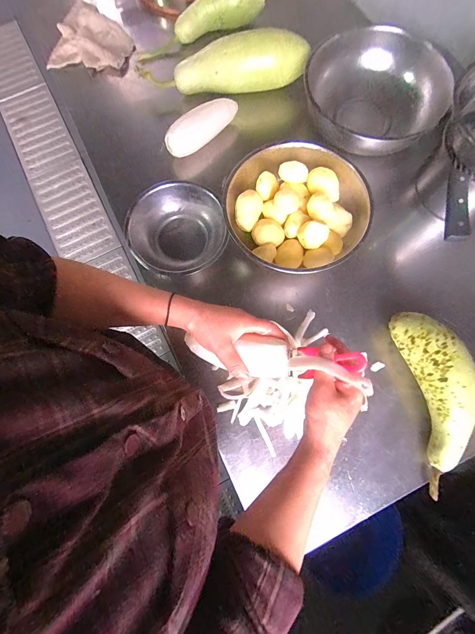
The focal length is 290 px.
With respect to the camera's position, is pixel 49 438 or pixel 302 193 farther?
pixel 302 193

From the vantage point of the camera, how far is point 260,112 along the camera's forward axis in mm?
696

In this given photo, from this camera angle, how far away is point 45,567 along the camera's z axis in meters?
0.145

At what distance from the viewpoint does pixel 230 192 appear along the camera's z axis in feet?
1.733

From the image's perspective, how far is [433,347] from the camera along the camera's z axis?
1.471ft

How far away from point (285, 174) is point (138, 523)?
0.571 meters

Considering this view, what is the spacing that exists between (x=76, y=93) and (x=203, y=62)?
0.343 meters

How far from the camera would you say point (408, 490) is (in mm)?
463

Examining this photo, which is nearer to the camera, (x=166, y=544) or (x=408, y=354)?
(x=166, y=544)

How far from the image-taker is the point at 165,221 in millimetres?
580

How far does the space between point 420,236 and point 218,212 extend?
48.4 cm

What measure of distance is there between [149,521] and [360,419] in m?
0.403

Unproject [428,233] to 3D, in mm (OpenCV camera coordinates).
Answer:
(442, -194, 682)

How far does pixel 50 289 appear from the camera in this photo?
0.295m

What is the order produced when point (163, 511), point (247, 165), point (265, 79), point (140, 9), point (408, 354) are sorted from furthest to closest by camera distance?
1. point (140, 9)
2. point (265, 79)
3. point (247, 165)
4. point (408, 354)
5. point (163, 511)

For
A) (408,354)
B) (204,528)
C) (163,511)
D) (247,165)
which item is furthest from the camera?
(247,165)

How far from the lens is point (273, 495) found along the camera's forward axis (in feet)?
1.053

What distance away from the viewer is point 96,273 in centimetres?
33.8

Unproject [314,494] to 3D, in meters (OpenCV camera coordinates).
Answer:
(0.081, 0.185, 0.307)

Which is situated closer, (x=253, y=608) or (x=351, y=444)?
(x=253, y=608)

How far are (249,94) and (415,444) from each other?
80.1 cm

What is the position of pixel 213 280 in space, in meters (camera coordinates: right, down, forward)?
(-0.049, -0.077, 0.610)

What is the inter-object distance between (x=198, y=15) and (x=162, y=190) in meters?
0.503
